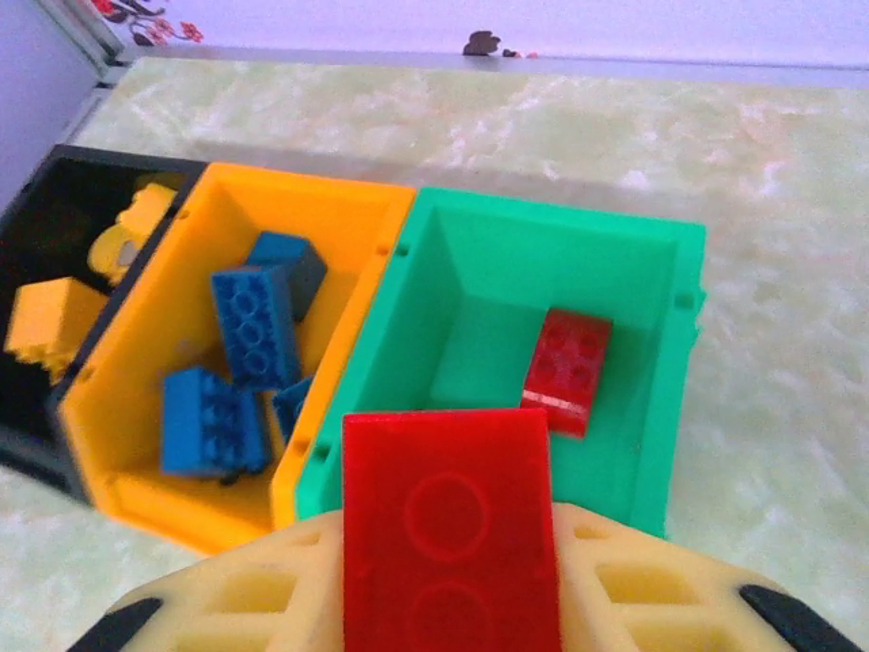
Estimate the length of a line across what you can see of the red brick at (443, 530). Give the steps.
True span ≈ 2.9 cm
Edges: (344, 531), (553, 529)
Apparent span = √((553 - 344)² + (531 - 529)²) = 209 px
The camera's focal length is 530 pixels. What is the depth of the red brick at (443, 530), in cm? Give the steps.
Distance from the camera = focal length × true span / apparent span = 530 × 2.9 / 209 = 7.4 cm
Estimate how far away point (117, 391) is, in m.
0.242
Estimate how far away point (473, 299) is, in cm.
29.3
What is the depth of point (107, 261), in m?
0.326
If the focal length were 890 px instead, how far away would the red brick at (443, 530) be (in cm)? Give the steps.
Distance from the camera = focal length × true span / apparent span = 890 × 2.9 / 209 = 12.3 cm
